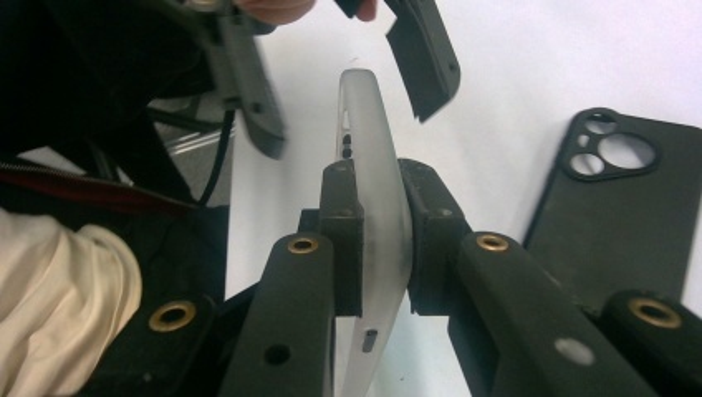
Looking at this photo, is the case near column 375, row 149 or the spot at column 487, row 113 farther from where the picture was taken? spot at column 487, row 113
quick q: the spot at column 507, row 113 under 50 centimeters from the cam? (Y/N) Y
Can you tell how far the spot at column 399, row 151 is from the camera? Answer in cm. 29
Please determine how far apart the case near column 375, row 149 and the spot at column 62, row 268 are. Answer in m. 0.30
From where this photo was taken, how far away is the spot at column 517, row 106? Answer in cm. 28
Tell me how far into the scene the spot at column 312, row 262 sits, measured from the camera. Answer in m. 0.07
